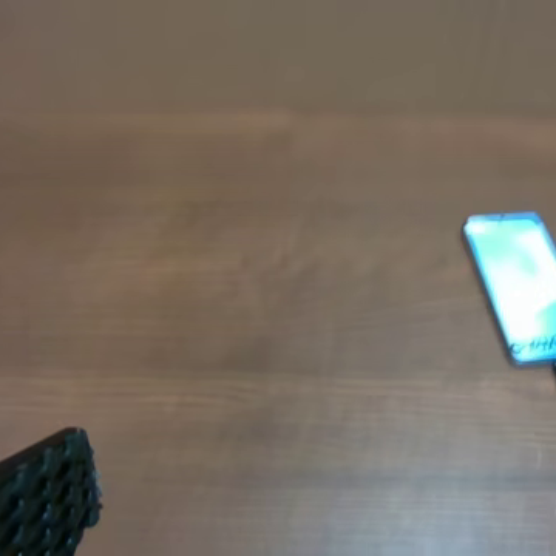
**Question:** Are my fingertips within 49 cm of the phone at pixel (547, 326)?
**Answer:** Yes

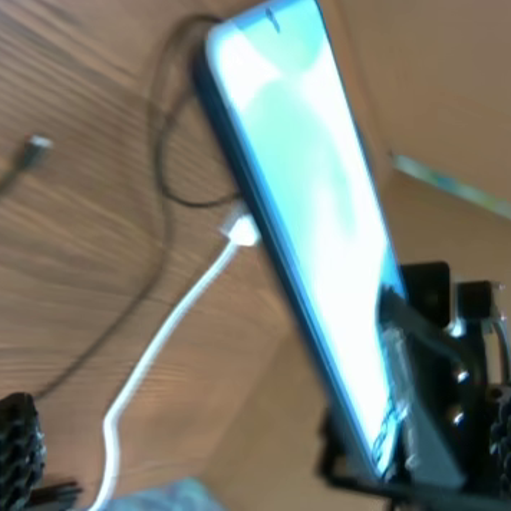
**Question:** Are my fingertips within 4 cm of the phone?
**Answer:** No

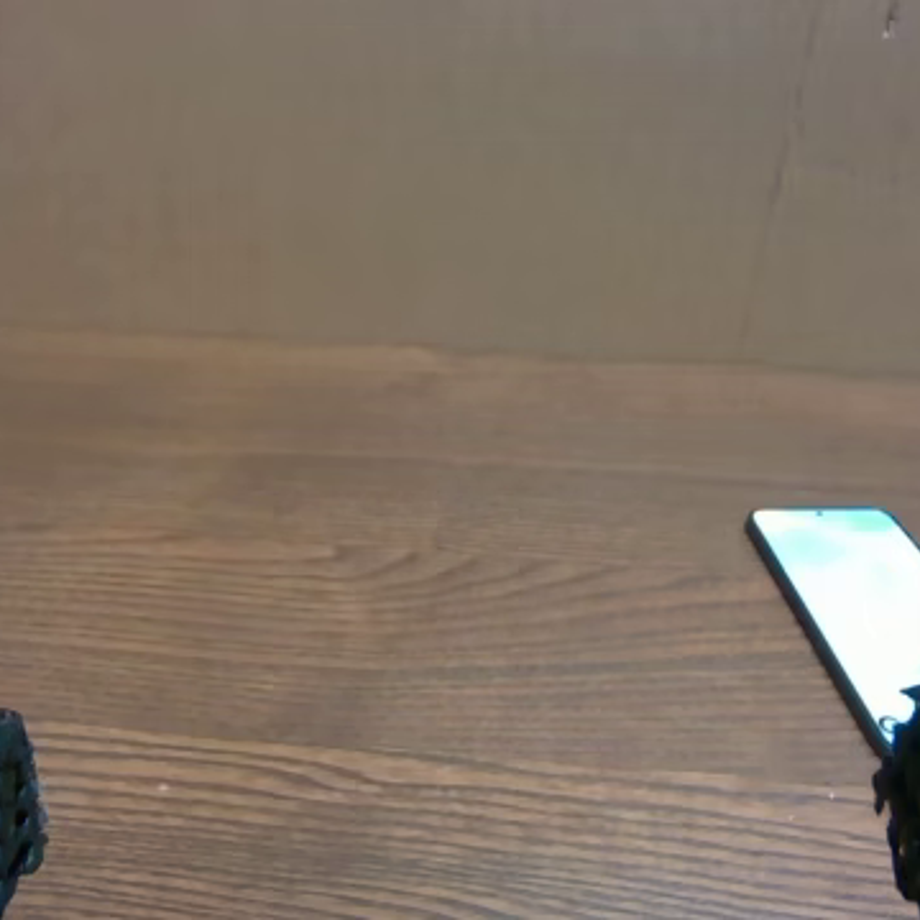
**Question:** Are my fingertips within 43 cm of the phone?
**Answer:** Yes

